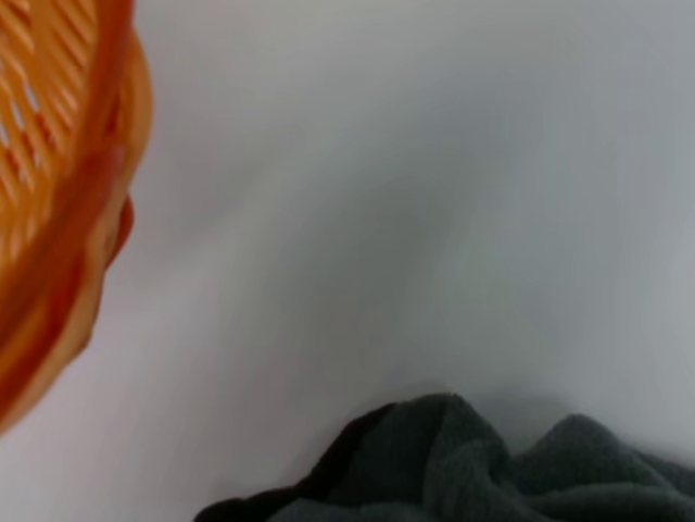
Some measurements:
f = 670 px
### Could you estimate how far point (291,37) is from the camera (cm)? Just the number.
22.1

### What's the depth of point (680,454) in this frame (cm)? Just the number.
20.4

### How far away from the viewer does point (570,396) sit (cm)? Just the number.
20.7

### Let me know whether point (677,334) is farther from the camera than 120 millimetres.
Yes

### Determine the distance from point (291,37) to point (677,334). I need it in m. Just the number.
0.153

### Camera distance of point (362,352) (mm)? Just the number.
209

